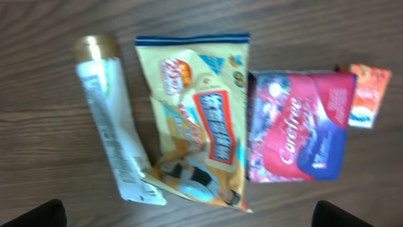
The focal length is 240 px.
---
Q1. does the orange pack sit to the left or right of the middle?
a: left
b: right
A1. b: right

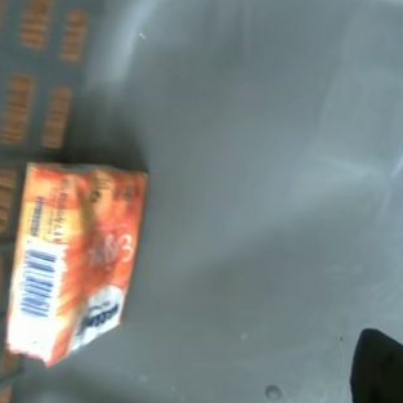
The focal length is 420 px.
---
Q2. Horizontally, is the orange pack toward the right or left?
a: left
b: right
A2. a: left

